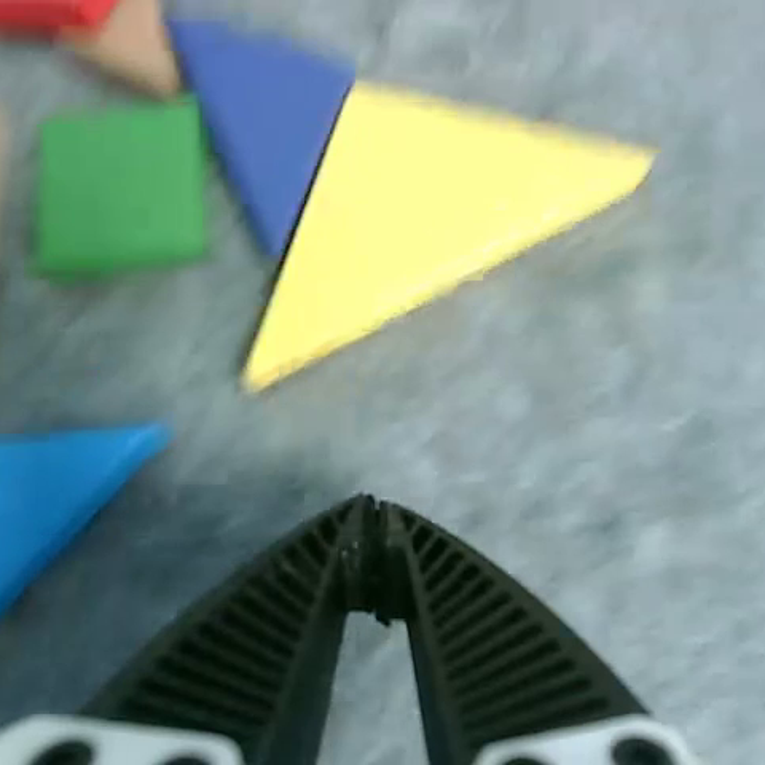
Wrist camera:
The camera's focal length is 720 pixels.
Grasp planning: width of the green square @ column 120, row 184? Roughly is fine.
Around 4 cm, I'd say.

